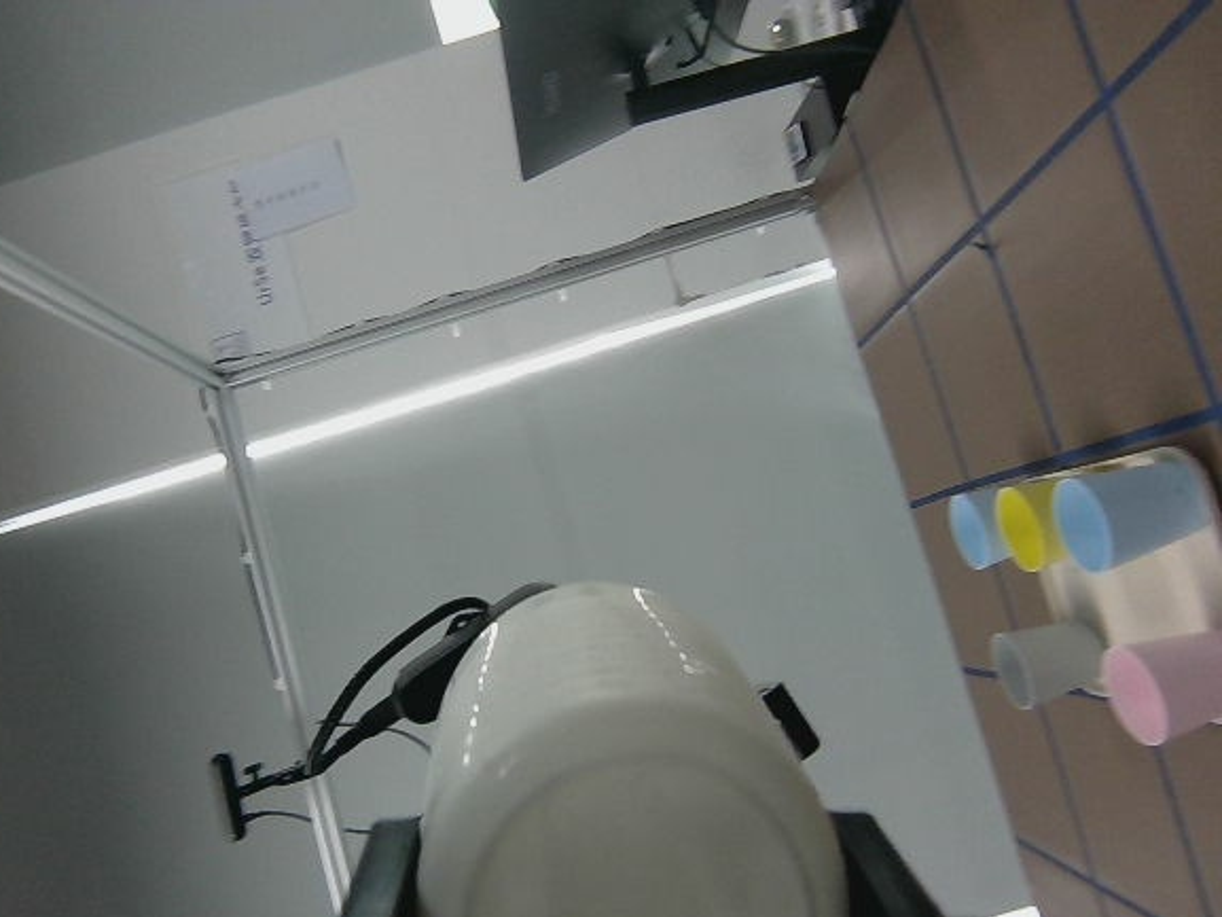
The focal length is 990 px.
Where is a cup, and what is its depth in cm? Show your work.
Pixel: (1163, 682)
Endpoints: (1159, 639), (1175, 735)
Apparent size = √((1175 − 1159)² + (735 − 639)²) = 97 px
Actual size ≈ 7.0 cm
Depth = focal length × actual size ÷ apparent size = 990 × 7.0 ÷ 97 = 71.4 cm
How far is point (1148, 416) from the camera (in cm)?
76.4
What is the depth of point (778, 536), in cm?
256.3
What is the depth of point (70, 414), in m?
2.73
